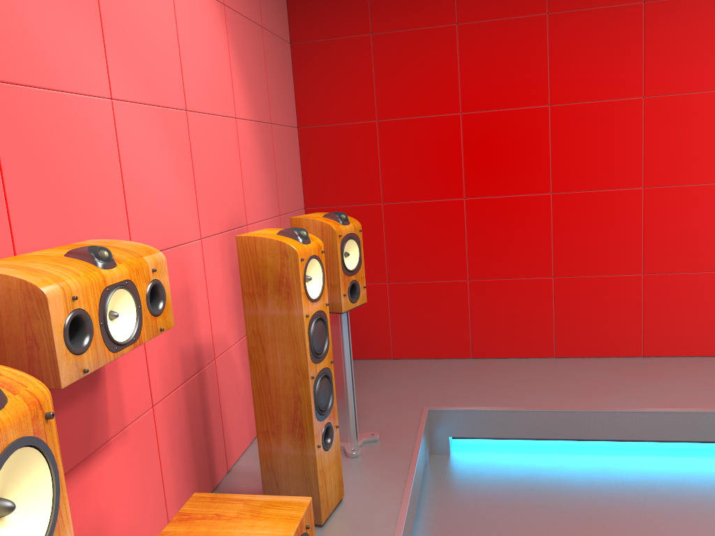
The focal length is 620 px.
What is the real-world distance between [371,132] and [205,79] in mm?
1384

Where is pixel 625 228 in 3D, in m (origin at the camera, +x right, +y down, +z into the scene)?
(1.54, -0.23, 3.57)

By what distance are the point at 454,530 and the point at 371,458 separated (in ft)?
1.45

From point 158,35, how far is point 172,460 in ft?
4.93

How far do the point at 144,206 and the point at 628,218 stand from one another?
2.71m

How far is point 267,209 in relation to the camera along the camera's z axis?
3232 millimetres

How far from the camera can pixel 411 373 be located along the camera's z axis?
370 centimetres

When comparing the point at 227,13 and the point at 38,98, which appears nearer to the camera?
the point at 38,98

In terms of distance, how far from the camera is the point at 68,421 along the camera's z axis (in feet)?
5.41

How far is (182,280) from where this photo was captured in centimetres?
230

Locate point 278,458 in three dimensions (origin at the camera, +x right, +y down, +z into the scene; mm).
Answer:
(-277, 672, 2185)

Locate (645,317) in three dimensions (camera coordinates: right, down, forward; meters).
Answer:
(1.69, 0.29, 3.63)

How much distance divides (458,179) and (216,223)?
1650 millimetres

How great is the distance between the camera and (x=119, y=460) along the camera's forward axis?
1866 millimetres

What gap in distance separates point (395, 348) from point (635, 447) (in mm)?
1485

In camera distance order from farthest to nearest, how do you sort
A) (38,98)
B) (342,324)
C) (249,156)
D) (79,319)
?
(249,156) > (342,324) > (38,98) > (79,319)

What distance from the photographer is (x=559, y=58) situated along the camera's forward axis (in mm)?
3477

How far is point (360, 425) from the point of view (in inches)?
118

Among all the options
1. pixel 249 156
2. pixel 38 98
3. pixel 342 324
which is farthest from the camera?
pixel 249 156

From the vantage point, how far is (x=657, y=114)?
343 cm

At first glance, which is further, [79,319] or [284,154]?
[284,154]

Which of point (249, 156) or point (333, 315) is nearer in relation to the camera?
point (333, 315)

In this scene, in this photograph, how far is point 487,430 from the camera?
311cm
